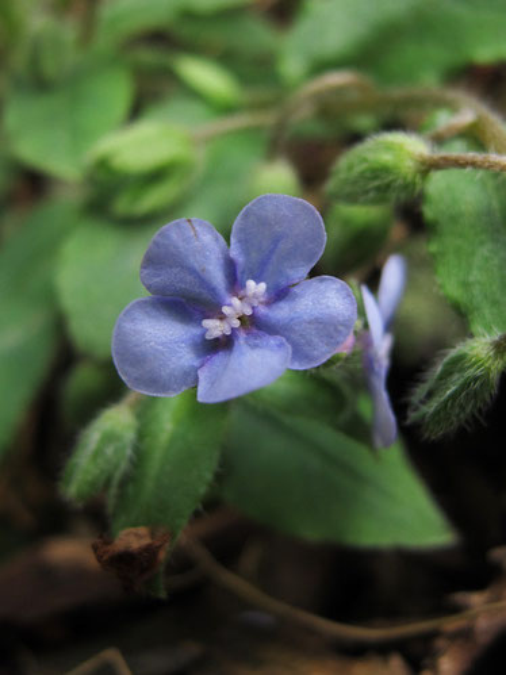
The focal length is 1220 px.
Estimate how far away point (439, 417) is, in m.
0.062
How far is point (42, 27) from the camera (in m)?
0.097
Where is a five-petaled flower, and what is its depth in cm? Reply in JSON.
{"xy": [232, 303], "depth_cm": 6.2}
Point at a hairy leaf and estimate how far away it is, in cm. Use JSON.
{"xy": [171, 463], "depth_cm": 6.7}
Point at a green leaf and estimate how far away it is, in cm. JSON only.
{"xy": [325, 483], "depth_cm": 7.8}
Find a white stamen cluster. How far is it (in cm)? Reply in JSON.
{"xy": [236, 310], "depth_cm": 6.2}
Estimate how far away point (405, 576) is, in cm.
8.3
